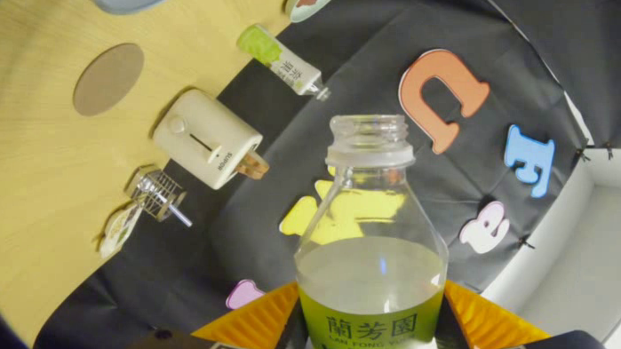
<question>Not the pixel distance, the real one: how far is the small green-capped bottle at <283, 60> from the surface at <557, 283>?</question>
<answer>Roughly 165 cm.</answer>
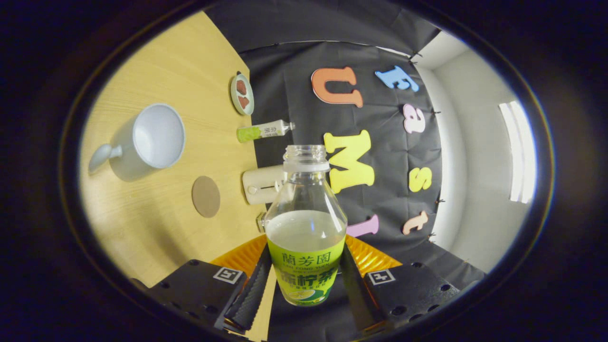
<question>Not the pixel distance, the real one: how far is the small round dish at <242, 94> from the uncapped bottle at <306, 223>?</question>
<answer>Roughly 66 cm.</answer>
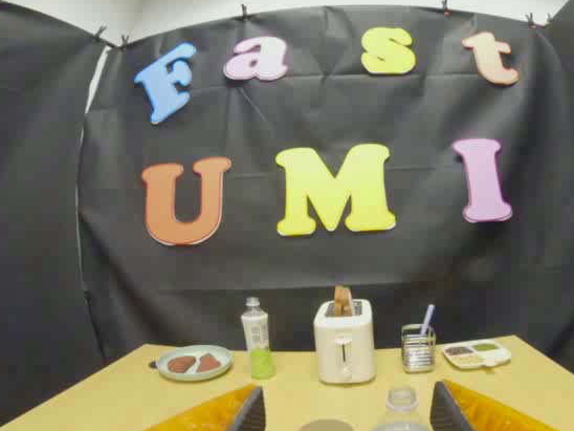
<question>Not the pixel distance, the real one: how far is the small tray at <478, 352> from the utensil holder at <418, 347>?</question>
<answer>Roughly 16 cm.</answer>
